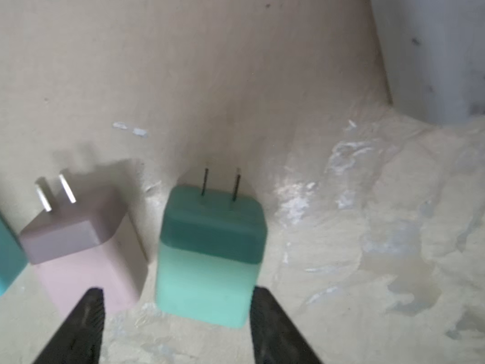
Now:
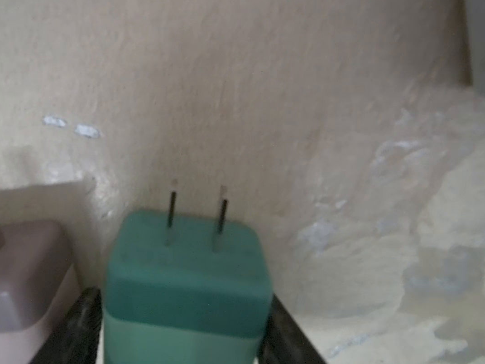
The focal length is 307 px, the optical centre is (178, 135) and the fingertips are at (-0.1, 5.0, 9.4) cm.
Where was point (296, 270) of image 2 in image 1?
[281, 234]
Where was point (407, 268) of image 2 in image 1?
[362, 234]
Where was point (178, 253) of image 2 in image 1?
[208, 208]
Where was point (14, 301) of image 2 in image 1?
[93, 225]
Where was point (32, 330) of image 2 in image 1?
[104, 248]
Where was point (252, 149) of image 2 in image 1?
[248, 146]
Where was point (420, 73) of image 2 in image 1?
[359, 96]
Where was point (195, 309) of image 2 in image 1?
[219, 242]
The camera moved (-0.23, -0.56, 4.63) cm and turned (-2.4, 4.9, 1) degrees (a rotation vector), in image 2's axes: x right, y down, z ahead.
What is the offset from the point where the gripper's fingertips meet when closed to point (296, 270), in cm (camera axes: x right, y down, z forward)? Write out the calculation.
In image 1: (281, 234)
Lens distortion: small
Without the rotation = (281, 234) rotated by (2.4, -4.9, -1) degrees = (253, 216)
Shift in y = 216 − 270 = -54 px
Pixels from centre = 216 − 135 = 81 px
Depth = (focal length × move down − pixels from centre × move ahead) ÷ shift = (307 × (-0.56) − 81 × 4.63) ÷ (-54) = (-171.92 − 375.03) ÷ (-54) = -546.95 ÷ (-54) = 10.1 cm
Right of the camera ≈ 3.9 cm
Down from the camera ≈ 4.2 cm
Offset = (right, down, depth) − fingertips = (3.9, 4.2, 10.1) − (-0.1, 5.0, 9.4) = (4.0, -0.8, 0.7) cm
Between the fingers? maybe
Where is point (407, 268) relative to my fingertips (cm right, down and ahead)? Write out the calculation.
In image 1: (362, 234)
Lens distortion: small
Without the rotation = (362, 234) rotated by (2.4, -4.9, -1) degrees = (328, 213)
Shift in x = 328 − 407 = -79 px
Pixels from centre = 328 − 178 = 150 px
Depth = (focal length × move right − pixels from centre × move ahead) ÷ shift = (307 × (-0.23) − 150 × 4.63) ÷ (-79) = (-70.61 − 694.5) ÷ (-79) = -765.11 ÷ (-79) = 9.7 cm
Right of the camera ≈ 7.3 cm
Down from the camera ≈ 3.9 cm
Offset = (right, down, depth) − fingertips = (7.3, 3.9, 9.7) − (-0.1, 5.0, 9.4) = (7.4, -1.1, 0.3) cm
Between the fingers? no
